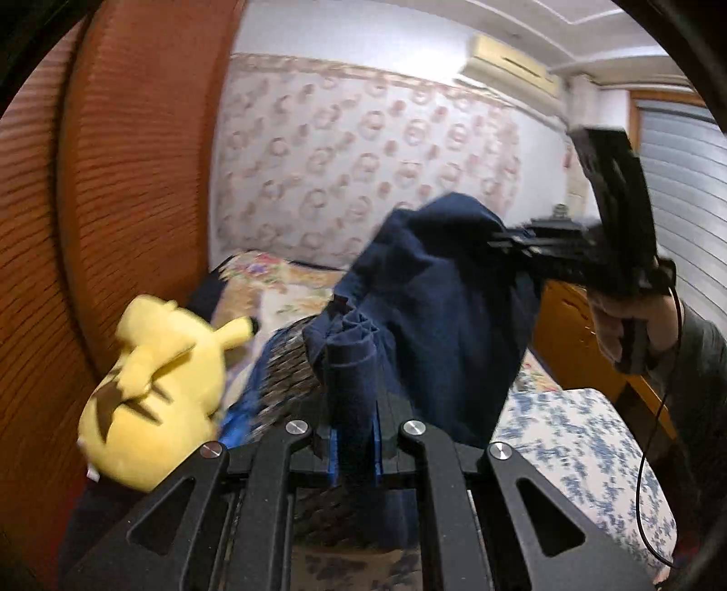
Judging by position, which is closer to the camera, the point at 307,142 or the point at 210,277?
the point at 210,277

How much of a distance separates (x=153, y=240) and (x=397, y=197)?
155.6 cm

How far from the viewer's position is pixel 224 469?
6.1 centimetres

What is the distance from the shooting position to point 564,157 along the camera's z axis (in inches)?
63.26

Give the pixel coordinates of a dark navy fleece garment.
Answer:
[436, 309]

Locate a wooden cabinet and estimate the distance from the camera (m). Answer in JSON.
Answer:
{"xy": [564, 328], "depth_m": 1.329}

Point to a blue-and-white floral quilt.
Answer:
(582, 437)

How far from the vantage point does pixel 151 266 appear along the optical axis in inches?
26.85

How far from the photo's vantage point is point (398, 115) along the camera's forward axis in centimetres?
154.8

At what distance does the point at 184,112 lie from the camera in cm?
60.8

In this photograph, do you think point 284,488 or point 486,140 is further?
point 486,140

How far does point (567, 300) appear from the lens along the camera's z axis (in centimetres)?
132.6

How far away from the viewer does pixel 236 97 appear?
139.6cm

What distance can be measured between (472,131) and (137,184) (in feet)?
6.490

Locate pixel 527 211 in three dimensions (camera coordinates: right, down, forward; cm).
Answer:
(137.8, -76.2, 185.6)

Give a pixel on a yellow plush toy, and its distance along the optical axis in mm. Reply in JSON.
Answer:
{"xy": [155, 387], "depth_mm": 363}

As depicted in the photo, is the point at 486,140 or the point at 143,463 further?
the point at 486,140

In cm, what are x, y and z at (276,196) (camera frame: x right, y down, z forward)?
(-53.8, -75.4, 177.5)

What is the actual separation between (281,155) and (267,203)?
1.160ft

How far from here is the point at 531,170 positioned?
1696 millimetres

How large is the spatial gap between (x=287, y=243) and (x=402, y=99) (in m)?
1.305
